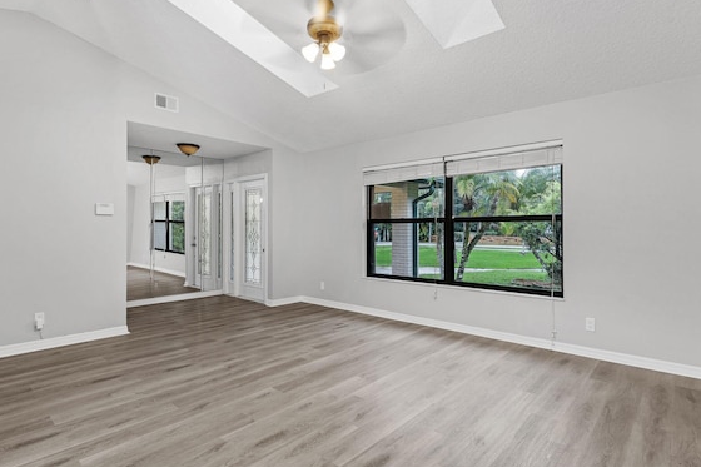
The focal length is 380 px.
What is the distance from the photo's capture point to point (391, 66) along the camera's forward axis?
371cm

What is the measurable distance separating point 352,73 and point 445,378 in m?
3.10

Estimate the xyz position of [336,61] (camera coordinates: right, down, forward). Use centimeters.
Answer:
(-14, -171, 375)

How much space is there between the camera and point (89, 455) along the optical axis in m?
2.04

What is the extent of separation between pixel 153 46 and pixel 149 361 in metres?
3.24

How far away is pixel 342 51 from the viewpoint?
3.07 m

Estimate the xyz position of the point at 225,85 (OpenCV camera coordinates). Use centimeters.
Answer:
(-152, -180, 461)

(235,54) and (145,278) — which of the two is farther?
(145,278)

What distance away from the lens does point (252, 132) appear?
5.64 m

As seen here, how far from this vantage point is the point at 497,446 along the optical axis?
6.97 feet

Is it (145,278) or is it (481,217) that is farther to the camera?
(145,278)

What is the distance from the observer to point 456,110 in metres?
4.19

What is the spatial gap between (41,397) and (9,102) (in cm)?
283

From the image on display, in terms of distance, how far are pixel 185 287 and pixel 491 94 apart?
5.62m

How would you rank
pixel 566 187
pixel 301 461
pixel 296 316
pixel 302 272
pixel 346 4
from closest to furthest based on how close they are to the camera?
pixel 301 461 < pixel 346 4 < pixel 566 187 < pixel 296 316 < pixel 302 272

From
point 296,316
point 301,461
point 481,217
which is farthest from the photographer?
point 296,316

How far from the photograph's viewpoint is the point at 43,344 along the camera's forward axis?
12.7 feet

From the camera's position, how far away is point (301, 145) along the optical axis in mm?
6045

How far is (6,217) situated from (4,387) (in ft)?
5.48

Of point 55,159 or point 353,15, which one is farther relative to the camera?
point 55,159

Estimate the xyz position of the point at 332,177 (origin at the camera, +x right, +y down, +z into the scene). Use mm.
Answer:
(-281, -881, 5893)

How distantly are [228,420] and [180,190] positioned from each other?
501cm

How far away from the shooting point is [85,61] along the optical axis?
4120 mm
